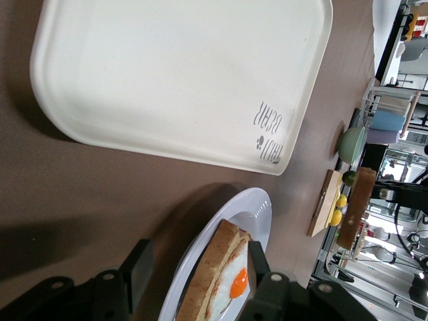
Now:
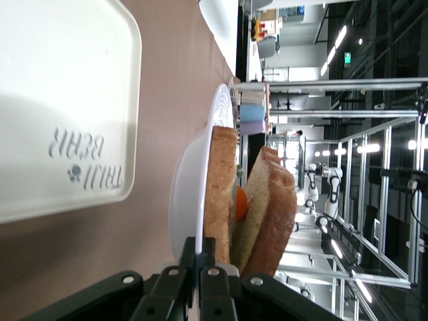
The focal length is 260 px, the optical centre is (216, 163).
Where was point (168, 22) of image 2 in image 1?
[348, 14]
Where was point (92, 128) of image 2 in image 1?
[279, 107]
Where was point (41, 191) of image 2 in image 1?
[242, 151]
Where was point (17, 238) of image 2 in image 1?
[222, 182]
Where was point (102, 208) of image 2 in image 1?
[262, 178]
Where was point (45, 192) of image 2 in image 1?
[243, 153]
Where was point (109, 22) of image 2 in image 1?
[314, 12]
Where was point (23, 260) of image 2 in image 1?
[219, 201]
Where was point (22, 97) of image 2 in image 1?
[255, 71]
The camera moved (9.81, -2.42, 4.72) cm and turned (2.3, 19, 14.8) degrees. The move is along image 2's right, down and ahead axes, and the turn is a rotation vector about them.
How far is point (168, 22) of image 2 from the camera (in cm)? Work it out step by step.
Same point in image 1: (348, 14)
Lens distortion: small
Without the rotation = (348, 14) rotated by (-2.3, -19, -14.8) degrees = (216, 23)
Parallax in x = 216 - 168 = 48 px
Pixels from centre = 216 - 216 = 0 px
Depth = (focal length × move right - pixels from centre × move ahead) / parallax = (260 × 9.81 - 0 × 4.72) / 48 = (2550.6 - 0) / 48 = 2550.6 / 48 = 53.1 cm
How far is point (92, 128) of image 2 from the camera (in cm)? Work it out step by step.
Same point in image 1: (279, 107)
Lens distortion: small
Without the rotation = (279, 107) rotated by (-2.3, -19, -14.8) degrees = (178, 116)
Parallax in x = 178 - 92 = 86 px
Pixels from centre = 178 - 216 = -38 px
Depth = (focal length × move right - pixels from centre × move ahead) / parallax = (260 × 9.81 - (-38) × 4.72) / 86 = (2550.6 - (-179.36)) / 86 = 2729.96 / 86 = 31.7 cm
